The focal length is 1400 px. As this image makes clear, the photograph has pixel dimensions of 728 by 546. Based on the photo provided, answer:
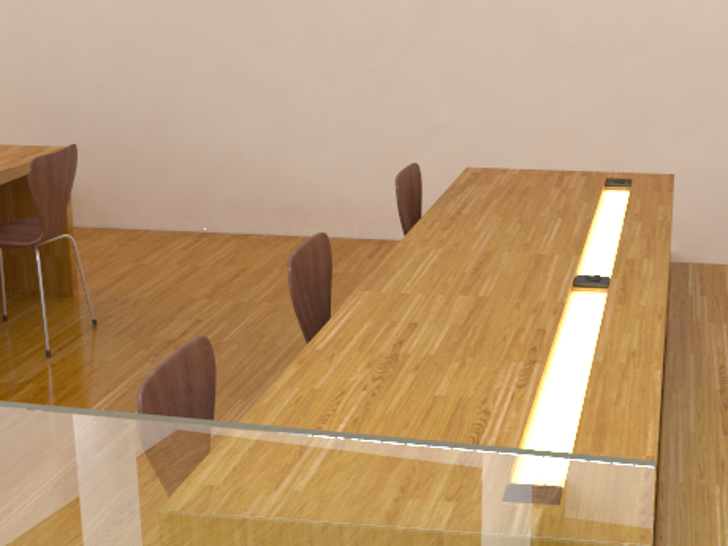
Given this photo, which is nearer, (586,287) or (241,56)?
(586,287)

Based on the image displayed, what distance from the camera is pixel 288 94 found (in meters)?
6.75

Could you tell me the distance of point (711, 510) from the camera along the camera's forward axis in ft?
9.50

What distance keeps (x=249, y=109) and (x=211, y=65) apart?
270 millimetres

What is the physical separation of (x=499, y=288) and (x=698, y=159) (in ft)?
10.5

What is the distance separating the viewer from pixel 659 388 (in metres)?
2.71

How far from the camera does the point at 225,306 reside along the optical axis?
5648 millimetres

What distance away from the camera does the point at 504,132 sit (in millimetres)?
6564

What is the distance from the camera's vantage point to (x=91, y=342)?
204 inches

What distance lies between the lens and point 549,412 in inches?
104

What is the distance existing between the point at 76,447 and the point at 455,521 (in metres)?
0.59

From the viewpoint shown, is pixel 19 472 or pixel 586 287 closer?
pixel 19 472

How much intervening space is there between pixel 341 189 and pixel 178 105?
0.88 meters

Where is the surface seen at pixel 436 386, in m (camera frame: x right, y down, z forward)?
(0.14, 0.22, 2.74)

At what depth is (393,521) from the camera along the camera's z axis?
2011 mm

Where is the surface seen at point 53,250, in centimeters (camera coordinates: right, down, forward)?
(-125, -8, 578)

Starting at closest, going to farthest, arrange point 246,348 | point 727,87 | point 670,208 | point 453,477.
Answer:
1. point 453,477
2. point 670,208
3. point 246,348
4. point 727,87

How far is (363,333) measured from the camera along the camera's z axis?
3108mm

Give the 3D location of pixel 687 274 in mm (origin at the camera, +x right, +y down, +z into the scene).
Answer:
(1136, 4, 4877)

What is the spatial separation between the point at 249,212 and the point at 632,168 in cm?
186

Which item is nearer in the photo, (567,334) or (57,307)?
(567,334)

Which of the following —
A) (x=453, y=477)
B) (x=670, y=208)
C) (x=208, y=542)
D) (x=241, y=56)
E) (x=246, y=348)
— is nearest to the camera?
(x=453, y=477)

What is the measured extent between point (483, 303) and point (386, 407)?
30.7 inches
